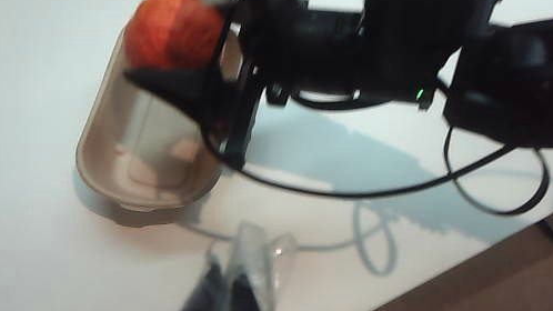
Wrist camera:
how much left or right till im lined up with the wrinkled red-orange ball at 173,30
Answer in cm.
left: 5.9
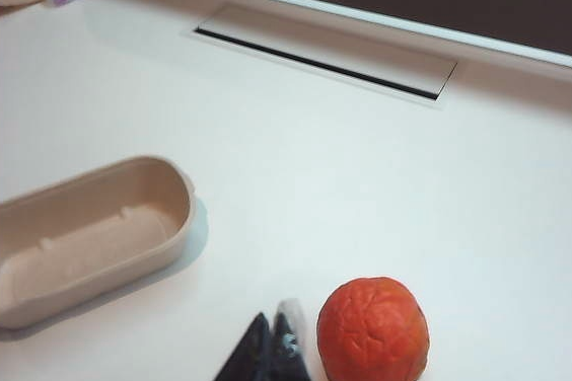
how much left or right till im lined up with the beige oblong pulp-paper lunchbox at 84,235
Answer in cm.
left: 20.8
